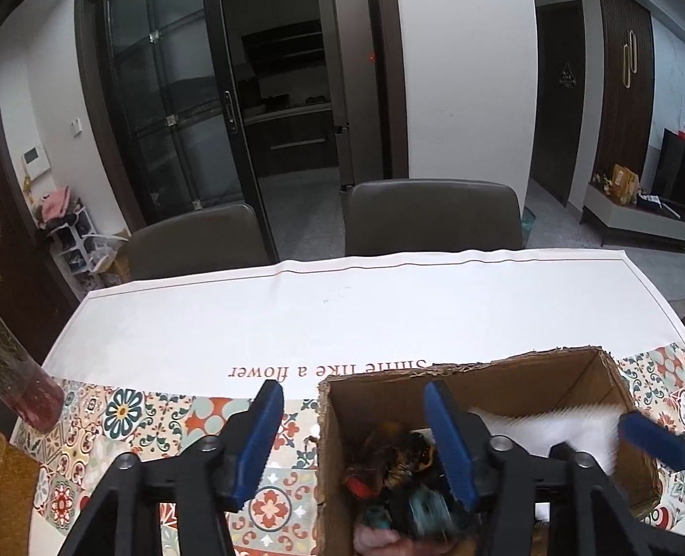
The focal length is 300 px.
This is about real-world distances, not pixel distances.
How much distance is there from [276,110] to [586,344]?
3.343m

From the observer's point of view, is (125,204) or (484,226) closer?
(484,226)

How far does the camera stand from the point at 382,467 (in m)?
0.203

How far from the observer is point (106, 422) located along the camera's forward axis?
0.334 meters

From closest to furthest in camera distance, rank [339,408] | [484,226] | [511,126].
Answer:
[339,408], [484,226], [511,126]

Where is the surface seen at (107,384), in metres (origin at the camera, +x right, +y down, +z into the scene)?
(-0.429, 0.176, 0.397)

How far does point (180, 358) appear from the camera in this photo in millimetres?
430

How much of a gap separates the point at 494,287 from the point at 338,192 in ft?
7.935

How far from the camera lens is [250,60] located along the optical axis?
8.781 ft

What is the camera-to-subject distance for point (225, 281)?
1.916 feet

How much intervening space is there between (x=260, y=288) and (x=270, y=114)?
296.4cm

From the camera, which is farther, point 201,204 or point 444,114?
point 201,204

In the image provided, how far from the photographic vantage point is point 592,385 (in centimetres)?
18.4

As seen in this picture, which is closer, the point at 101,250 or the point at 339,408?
the point at 339,408

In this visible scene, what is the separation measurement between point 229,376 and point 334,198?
2404mm

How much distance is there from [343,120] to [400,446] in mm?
1477

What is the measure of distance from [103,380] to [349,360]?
46.2 cm

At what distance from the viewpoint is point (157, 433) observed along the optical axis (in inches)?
12.73

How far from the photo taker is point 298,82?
2.929m

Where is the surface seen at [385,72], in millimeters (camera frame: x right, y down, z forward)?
(161, -840, 1008)

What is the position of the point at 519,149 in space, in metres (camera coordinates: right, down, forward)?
(0.797, -0.617, 1.127)

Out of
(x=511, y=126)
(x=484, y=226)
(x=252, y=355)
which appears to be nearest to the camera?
(x=252, y=355)

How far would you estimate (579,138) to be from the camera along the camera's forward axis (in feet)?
6.105
